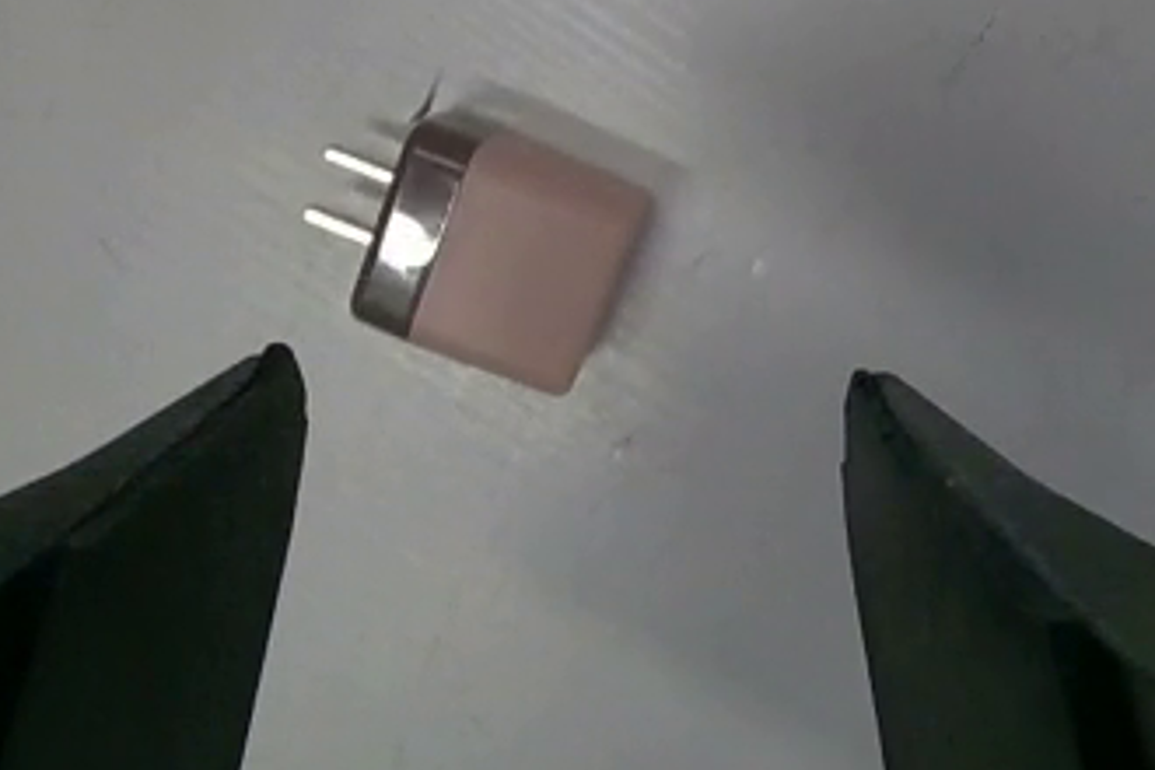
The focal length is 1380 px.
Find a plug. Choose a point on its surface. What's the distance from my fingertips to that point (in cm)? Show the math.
Where the fingertips would meet: at (570, 396), depth ≈ 14.9 cm
Plug: at (502, 243), depth ≈ 25.0 cm
Forward = object depth - fingertip depth = 25.0 - 14.9 = 10.1 cm
Right of the fingertips ≈ -1.7 cm
Down from the fingertips ≈ -1.6 cm
Distance = √(forward² + right² + down²) = √(10.1² + (-1.7)² + (-1.6)²) = 10.4 cm
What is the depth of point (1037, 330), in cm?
26.5
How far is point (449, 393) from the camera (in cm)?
28.5
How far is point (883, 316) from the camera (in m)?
0.27
